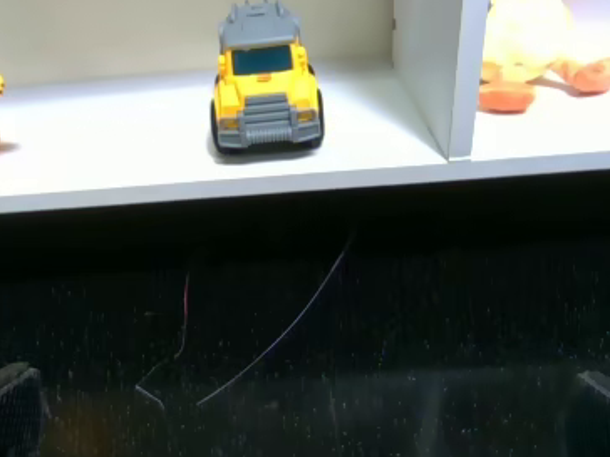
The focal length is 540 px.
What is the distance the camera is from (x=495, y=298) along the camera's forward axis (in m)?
0.35

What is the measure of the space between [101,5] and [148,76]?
6.5 centimetres

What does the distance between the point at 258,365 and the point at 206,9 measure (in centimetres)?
28.8

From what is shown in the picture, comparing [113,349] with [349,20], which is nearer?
[113,349]

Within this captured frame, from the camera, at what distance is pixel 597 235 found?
40.1 cm

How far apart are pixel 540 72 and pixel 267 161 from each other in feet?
0.64

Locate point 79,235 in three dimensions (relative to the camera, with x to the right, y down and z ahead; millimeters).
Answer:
(-185, 6, 433)

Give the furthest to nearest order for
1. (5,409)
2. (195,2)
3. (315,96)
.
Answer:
(195,2) → (315,96) → (5,409)

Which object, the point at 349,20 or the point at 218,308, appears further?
the point at 349,20

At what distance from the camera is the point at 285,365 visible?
0.31 meters

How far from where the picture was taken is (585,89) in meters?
0.35

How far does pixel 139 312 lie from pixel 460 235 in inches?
9.29

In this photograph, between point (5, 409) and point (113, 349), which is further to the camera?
point (113, 349)

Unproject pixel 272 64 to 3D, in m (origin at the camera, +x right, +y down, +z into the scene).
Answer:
(-0.017, -0.082, 0.272)

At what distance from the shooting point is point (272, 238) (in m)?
0.42

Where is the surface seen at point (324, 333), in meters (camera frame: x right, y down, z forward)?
(0.011, 0.063, 0.326)

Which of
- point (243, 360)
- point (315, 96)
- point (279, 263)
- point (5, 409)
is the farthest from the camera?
point (279, 263)

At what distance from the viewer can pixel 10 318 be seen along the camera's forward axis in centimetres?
34.9

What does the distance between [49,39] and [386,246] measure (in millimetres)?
323

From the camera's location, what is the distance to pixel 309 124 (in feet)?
0.91

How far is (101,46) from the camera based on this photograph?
0.45 metres

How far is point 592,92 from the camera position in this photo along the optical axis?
35.4cm

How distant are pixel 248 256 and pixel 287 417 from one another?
0.480 ft
